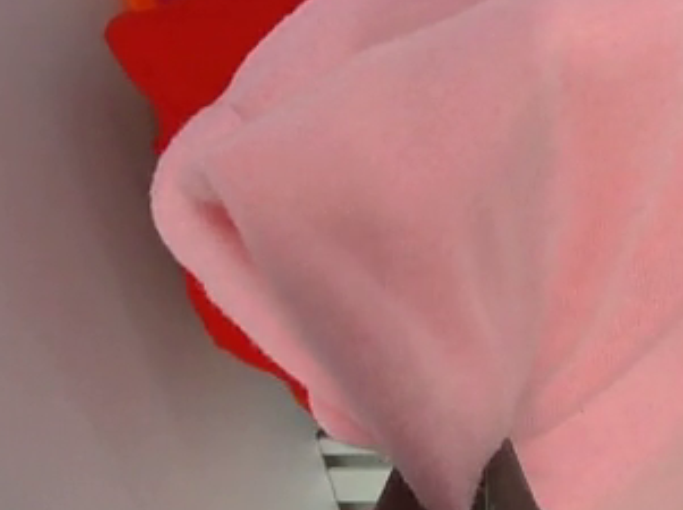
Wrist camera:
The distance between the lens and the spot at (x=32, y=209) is 12in.
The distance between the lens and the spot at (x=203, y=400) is 15in.
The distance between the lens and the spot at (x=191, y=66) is 12in.
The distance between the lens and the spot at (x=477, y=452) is 5in.
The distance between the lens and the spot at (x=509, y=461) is 5in.
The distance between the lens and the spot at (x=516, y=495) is 4in.
